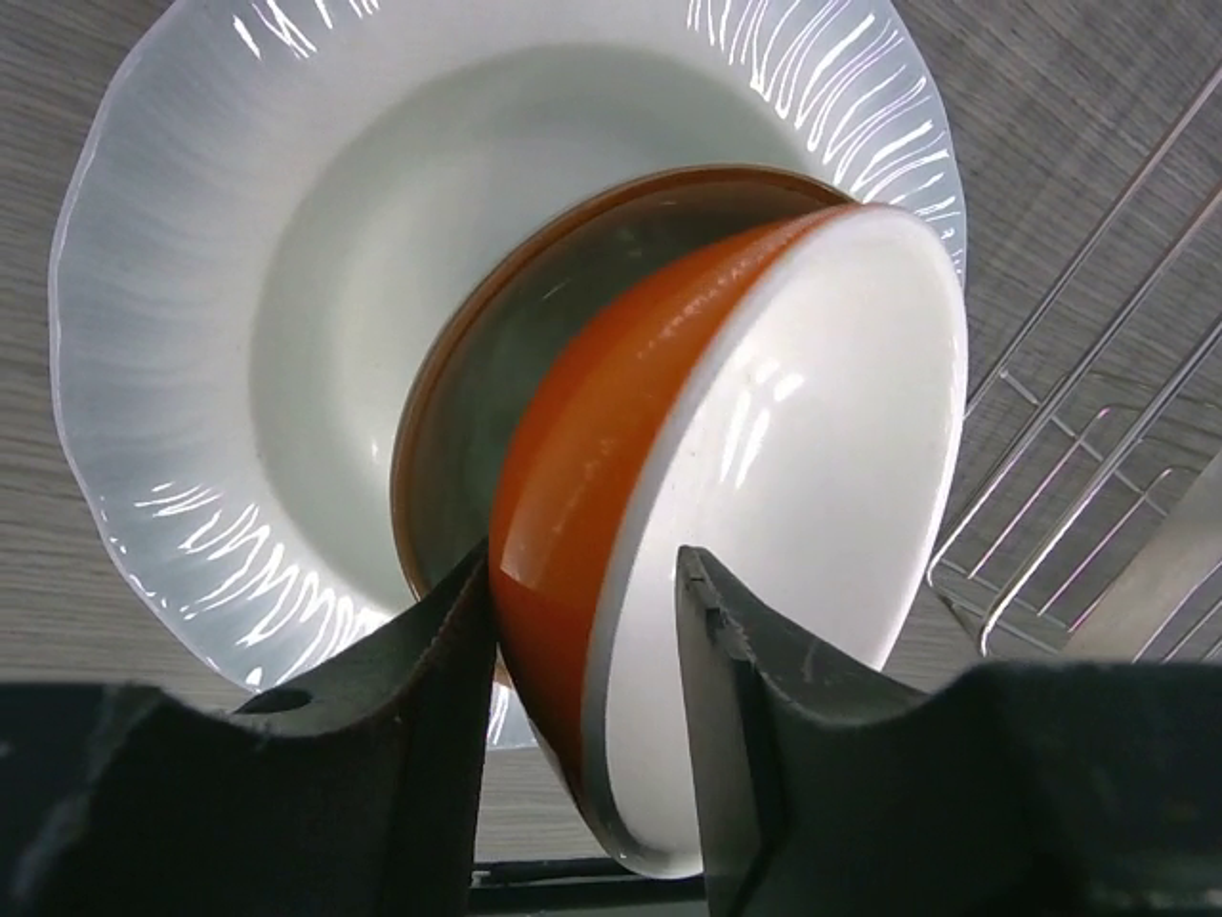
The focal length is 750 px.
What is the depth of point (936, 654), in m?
0.342
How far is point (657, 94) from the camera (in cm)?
16.1
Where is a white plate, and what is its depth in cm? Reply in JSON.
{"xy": [308, 172], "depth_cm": 13.6}
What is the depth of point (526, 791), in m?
0.280
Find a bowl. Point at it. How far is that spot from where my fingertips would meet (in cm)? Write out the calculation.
Where the fingertips would meet: pixel (595, 554), depth ≈ 14.9 cm
Bowl: pixel (757, 409), depth ≈ 16.2 cm
Ahead = object depth - fingertip depth = 16.2 - 14.9 = 1.3 cm
Right of the fingertips ≈ 3.4 cm
Down from the fingertips ≈ -3.0 cm
Total distance = √(ahead² + right² + down²) = √(1.3² + 3.4² + (-3.0)²) = 4.7 cm
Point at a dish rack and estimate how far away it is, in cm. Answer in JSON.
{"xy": [1089, 440], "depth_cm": 31.4}
